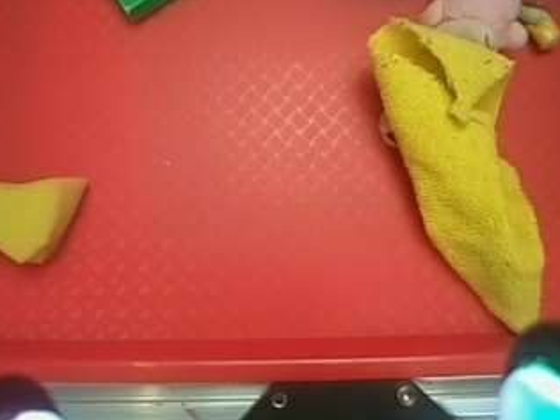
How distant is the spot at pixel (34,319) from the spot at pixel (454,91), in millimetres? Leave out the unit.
226
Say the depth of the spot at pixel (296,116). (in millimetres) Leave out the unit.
297
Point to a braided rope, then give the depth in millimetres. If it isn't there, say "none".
none
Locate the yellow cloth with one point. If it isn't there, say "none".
(466,162)
